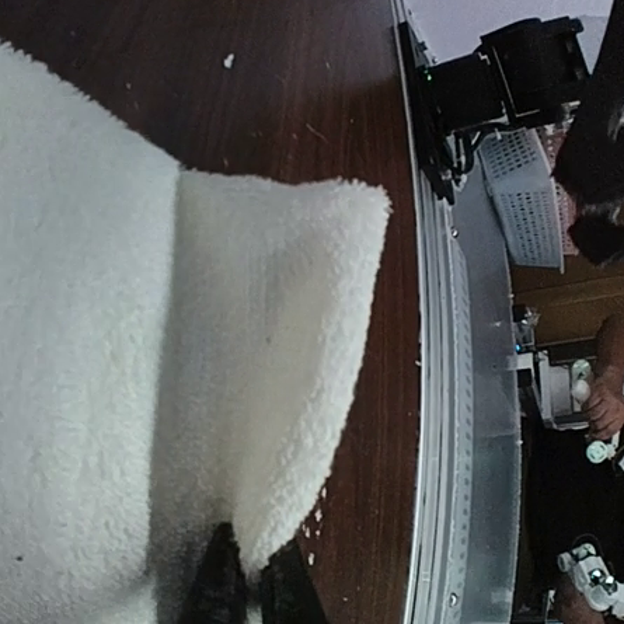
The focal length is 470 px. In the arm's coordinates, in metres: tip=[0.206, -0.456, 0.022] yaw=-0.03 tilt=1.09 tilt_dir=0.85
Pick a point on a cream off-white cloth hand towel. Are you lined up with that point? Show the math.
Cream off-white cloth hand towel: pixel (75, 351)
Where the gripper would land if lowered straight down: (198, 537)
Offset right in the picture ~ -0.039 m
Offset up in the picture ~ 0.039 m
Picture right, in the arm's axes = (cos(yaw), sin(yaw)) = (cos(-0.03), sin(-0.03)) = (1.000, -0.030)
Picture up, in the arm's axes = (-sin(yaw), cos(yaw)) = (0.030, 1.000)
Move = offset right * picture right + offset up * picture up = -0.039 * (1.000, -0.030) + 0.039 * (0.030, 1.000) = (-0.038, 0.040) m
New position = tip + move = (0.206, -0.456) + (-0.038, 0.040) = (0.168, -0.416) m
Distance to move = sqrt((-0.038)**2 + 0.040**2) = 0.055 m
Lined up (within 0.02 m)? 0.055 >= 0.02, so no
